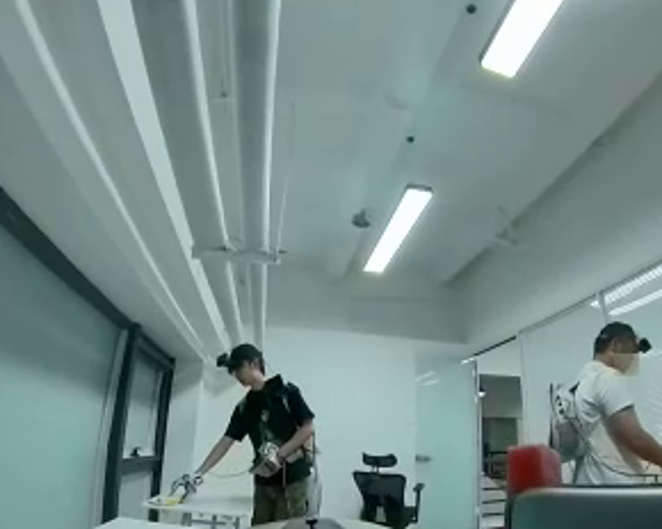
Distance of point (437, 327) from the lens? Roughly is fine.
About 458 centimeters.
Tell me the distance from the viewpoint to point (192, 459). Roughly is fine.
It's about 238 centimeters away.
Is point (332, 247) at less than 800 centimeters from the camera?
yes
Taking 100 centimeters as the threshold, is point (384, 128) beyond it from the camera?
yes
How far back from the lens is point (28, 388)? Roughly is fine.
Somewhere near 101 centimeters.
